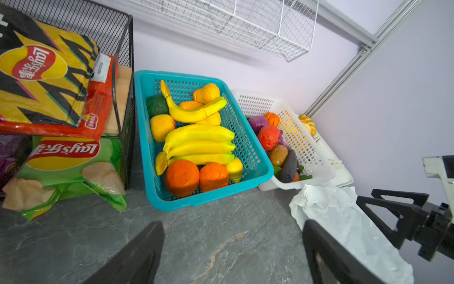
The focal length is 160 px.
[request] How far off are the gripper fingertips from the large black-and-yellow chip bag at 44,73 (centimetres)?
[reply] 26.8 centimeters
